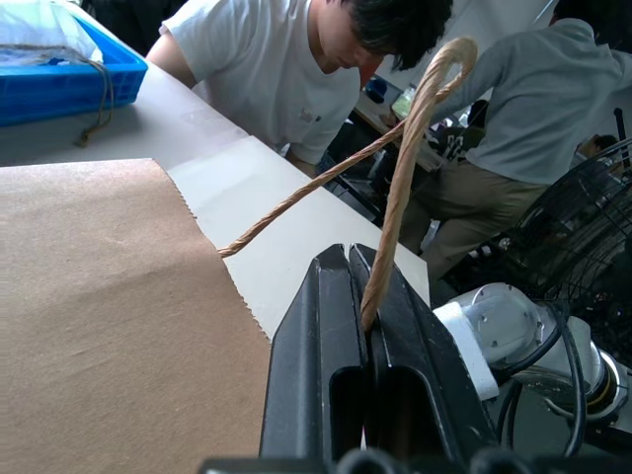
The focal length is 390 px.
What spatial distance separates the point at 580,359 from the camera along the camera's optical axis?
26.3cm

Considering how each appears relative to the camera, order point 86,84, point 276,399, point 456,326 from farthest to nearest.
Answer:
point 86,84 > point 456,326 > point 276,399

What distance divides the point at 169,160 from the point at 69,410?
390mm

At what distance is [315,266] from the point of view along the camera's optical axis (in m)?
0.077

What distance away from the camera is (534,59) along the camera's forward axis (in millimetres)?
1166

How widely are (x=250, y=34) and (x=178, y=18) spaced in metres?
0.126

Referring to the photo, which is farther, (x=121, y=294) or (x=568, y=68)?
(x=568, y=68)

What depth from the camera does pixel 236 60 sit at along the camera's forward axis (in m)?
0.728

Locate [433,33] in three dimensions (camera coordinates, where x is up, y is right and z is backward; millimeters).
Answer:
(347, 196, -650)

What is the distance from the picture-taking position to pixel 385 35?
25.30 inches

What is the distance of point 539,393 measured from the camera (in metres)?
0.309

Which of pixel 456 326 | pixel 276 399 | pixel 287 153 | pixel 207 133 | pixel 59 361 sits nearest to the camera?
pixel 276 399

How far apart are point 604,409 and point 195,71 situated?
29.33 inches

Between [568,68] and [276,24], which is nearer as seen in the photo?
[276,24]

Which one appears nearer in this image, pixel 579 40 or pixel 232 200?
pixel 232 200

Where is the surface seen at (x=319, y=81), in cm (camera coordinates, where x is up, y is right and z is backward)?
(32.9, 0.6, -81.3)

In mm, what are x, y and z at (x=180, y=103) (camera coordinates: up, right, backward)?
(212, -213, -605)

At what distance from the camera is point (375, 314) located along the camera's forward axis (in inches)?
2.60

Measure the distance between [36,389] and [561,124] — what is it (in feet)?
4.639

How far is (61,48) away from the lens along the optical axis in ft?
1.275

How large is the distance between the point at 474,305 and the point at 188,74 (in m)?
0.653

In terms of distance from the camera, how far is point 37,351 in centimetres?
12.0

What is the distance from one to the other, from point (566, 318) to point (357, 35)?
0.570 m
